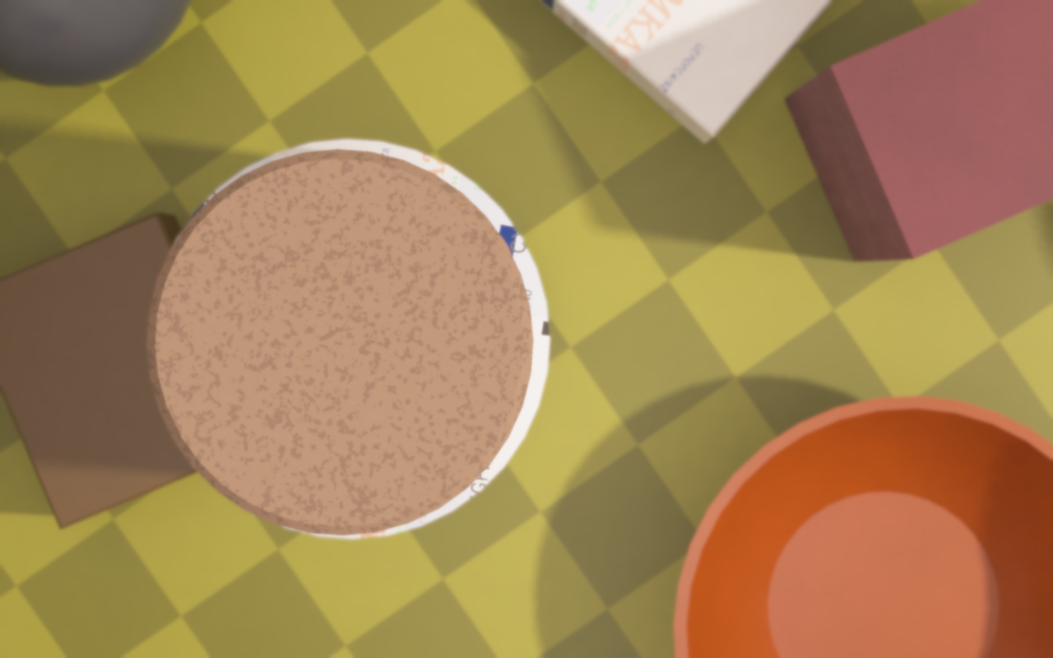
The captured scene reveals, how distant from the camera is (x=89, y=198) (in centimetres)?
46.8

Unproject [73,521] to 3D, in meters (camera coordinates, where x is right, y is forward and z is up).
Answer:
(-0.111, 0.446, -0.047)

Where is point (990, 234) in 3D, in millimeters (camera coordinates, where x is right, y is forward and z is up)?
(119, 468, 24)

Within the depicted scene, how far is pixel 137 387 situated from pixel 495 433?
13.9cm

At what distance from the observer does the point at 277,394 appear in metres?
0.339

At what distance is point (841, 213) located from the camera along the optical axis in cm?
45.6

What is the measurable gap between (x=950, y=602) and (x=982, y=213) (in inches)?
4.69

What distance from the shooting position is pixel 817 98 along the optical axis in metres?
0.425

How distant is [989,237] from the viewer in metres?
0.468

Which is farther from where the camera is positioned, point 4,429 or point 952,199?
point 4,429

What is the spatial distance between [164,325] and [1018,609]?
241 mm

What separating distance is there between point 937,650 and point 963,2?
6.56 inches

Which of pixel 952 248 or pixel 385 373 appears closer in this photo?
pixel 385 373

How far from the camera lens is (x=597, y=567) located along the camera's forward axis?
0.471 m

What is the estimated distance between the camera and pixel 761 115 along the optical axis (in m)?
0.468

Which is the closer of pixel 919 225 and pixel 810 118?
pixel 919 225

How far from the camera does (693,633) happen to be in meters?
0.441
